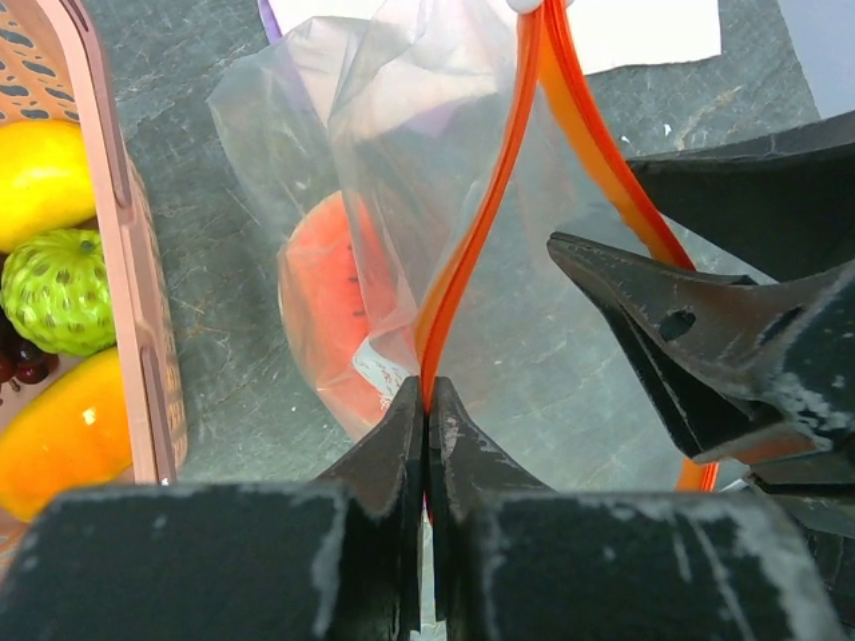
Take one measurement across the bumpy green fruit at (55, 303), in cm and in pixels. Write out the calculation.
Physical size ≈ 6.7 cm
Edges: (46, 233), (63, 353)
Size in the image = √((63 − 46)² + (353 − 233)²) = 121 px
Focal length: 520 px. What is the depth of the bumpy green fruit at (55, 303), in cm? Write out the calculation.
Distance from the camera = focal length × physical size / size in the image = 520 × 6.7 / 121 = 28.8 cm
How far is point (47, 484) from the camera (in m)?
0.279
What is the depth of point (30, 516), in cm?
28.3
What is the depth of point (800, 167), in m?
0.119
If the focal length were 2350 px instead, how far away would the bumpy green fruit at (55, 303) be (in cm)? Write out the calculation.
Distance from the camera = focal length × physical size / size in the image = 2350 × 6.7 / 121 = 130.1 cm
